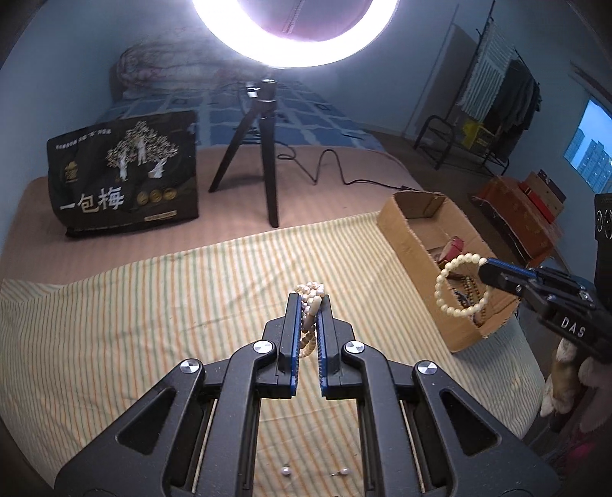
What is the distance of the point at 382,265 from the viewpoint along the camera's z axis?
329 millimetres

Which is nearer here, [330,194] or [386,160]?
[330,194]

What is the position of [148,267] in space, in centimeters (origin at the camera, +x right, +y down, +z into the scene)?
(-19.1, 3.2, 23.7)

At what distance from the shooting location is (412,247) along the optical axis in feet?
1.00

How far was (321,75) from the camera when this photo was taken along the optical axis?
4.362 feet

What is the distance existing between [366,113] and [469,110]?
2.949 ft

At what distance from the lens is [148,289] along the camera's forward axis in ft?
0.73

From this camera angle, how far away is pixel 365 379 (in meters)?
0.07

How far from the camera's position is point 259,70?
2.673 feet

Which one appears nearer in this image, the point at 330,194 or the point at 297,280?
the point at 297,280

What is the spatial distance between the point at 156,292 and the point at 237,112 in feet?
2.12

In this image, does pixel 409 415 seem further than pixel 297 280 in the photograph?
No

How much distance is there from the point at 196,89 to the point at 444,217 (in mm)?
1012

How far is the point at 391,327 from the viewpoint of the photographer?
0.27 m

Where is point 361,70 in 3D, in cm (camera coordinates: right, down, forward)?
(40.1, -124.8, 136.4)

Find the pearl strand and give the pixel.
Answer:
(311, 293)

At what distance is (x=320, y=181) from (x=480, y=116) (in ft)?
6.73

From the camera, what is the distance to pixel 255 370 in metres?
0.07
